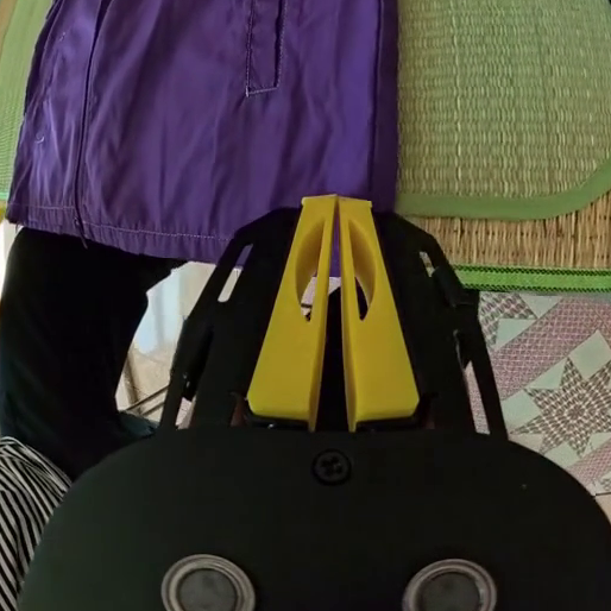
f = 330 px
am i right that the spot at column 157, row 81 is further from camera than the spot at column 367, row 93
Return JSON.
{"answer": true}
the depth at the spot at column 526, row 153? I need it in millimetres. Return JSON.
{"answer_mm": 166}
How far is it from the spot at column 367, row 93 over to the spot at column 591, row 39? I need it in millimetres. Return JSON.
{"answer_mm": 173}
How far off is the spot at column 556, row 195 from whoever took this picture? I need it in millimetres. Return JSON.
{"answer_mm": 165}
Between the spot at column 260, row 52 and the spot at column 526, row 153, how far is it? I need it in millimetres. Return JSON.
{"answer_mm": 219}
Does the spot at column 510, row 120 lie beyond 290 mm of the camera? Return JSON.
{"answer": false}
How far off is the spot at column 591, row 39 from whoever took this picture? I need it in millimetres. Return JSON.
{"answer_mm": 121}
